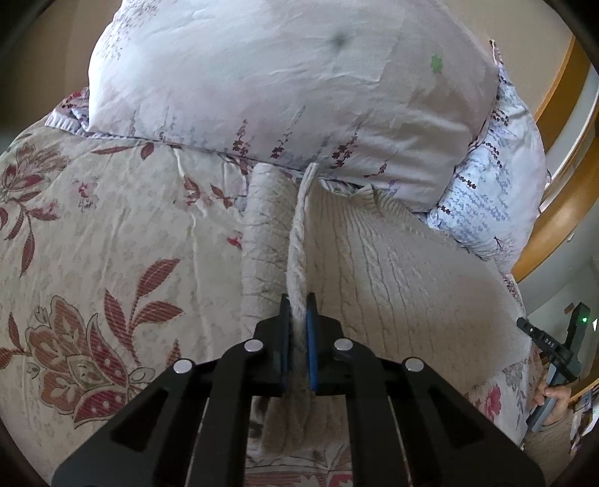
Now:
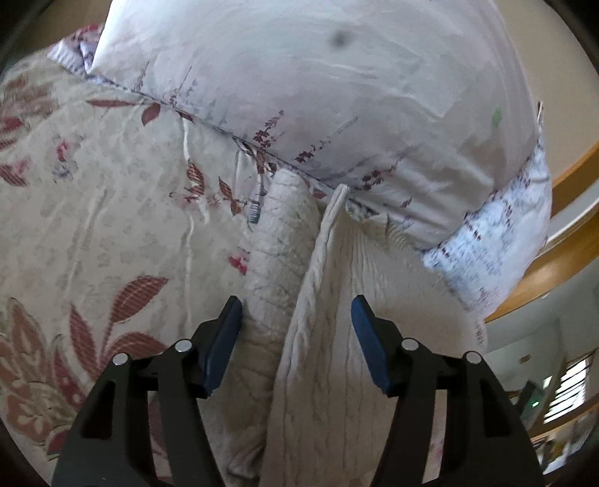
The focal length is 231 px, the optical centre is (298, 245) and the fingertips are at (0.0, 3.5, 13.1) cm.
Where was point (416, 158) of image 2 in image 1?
[371, 123]
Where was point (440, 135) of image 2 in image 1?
[384, 97]
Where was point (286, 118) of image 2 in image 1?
[250, 124]
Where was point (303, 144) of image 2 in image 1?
[272, 141]
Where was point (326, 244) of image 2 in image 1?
[303, 208]
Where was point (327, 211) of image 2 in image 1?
[301, 185]
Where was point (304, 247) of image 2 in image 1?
[285, 216]
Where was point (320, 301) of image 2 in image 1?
[307, 251]
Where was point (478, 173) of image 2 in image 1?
[441, 121]
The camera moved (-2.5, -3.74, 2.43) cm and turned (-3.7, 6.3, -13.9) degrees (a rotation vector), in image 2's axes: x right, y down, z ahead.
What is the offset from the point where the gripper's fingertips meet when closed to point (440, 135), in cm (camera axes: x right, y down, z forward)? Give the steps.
Same point in image 1: (384, 97)
Lens distortion: too large to triangulate
Estimated depth ≈ 15.2 cm
Right of the camera ≈ 12.1 cm
Down from the camera ≈ -9.3 cm
From the fingertips = (right, down, depth) − fingertips = (12.1, -9.3, 15.2) − (0.0, 3.5, 13.1) = (12.1, -12.8, 2.1) cm
Would closing now pinch that exact spot? no
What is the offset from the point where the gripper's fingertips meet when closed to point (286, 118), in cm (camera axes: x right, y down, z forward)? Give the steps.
Same point in image 1: (250, 124)
Lens distortion: significant, but it mostly cancels in the depth
Without the rotation = (250, 124) rotated by (3.7, -6.3, 13.9) degrees = (255, 90)
Parallax in x = 255 − 286 = -31 px
Pixels from centre = 255 − 298 = -43 px
Depth = (focal length × move right − pixels from centre × move ahead) / parallax = (231 × (-2.5) − (-43) × 2.43) / (-31) = (-577.5 − (-104.49)) / (-31) = -473.01 / (-31) = 15.3 cm
Right of the camera ≈ -0.9 cm
Down from the camera ≈ -9.4 cm
From the fingertips = (right, down, depth) − fingertips = (-0.9, -9.4, 15.3) − (0.0, 3.5, 13.1) = (-0.9, -12.9, 2.2) cm
Would closing now pinch that exact spot? no
